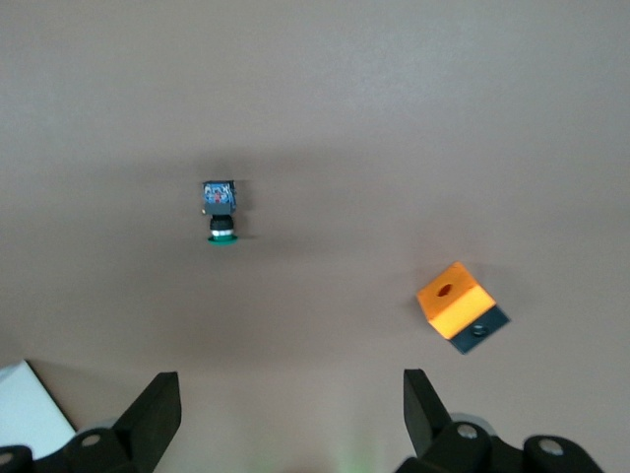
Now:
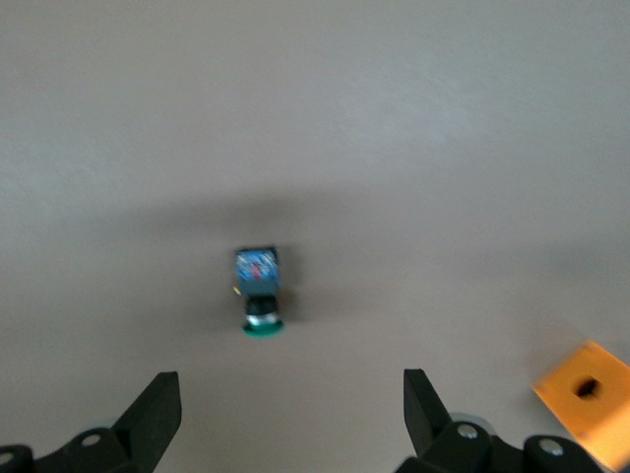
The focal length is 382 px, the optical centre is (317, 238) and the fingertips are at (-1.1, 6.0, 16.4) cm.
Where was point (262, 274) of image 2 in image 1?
[221, 199]
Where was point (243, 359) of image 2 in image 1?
[207, 262]
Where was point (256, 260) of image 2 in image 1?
[217, 189]
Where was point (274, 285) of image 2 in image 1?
[230, 207]
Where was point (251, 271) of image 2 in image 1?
[213, 197]
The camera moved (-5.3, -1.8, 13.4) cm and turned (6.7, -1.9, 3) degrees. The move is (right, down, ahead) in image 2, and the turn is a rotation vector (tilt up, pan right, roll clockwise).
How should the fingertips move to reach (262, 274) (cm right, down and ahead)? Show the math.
In image 1: (221, 199)
Lens distortion: small
Corrected for the turn = (221, 199) rotated by (-6.7, 1.9, -3) degrees = (234, 249)
Parallax in x = 234 - 262 = -28 px
Pixels from centre = 234 - 317 = -83 px
Depth = (focal length * move right - pixels from centre * move ahead) / parallax = (382 * (-5.3) - (-83) * 13.4) / (-28) = (-2024.6 - (-1112.2)) / (-28) = -912.4 / (-28) = 32.6 cm
Right of the camera = (x - centre x) * depth / focal length = (262 - 317) * 32.6 / 382 = -4.7 cm
Down from the camera = (y - centre y) * depth / focal length = (274 - 238) * 32.6 / 382 = 3.1 cm
From the fingertips = (right, down, depth) - fingertips = (-4.7, 3.1, 32.6) - (-1.1, 6.0, 16.4) = (-3.6, -2.9, 16.2) cm
Between the fingers? no
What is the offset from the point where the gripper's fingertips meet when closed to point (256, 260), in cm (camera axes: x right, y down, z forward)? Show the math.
In image 1: (217, 189)
Lens distortion: small
Corrected for the turn = (217, 189) rotated by (-6.7, 1.9, -3) degrees = (230, 239)
Parallax in x = 230 - 256 = -26 px
Pixels from centre = 230 - 317 = -87 px
Depth = (focal length * move right - pixels from centre * move ahead) / parallax = (382 * (-5.3) - (-87) * 13.4) / (-26) = (-2024.6 - (-1165.8)) / (-26) = -858.8 / (-26) = 33.0 cm
Right of the camera = (x - centre x) * depth / focal length = (256 - 317) * 33.0 / 382 = -5.3 cm
Down from the camera = (y - centre y) * depth / focal length = (260 - 238) * 33.0 / 382 = 1.9 cm
From the fingertips = (right, down, depth) - fingertips = (-5.3, 1.9, 33.0) - (-1.1, 6.0, 16.4) = (-4.2, -4.1, 16.6) cm
Between the fingers? no
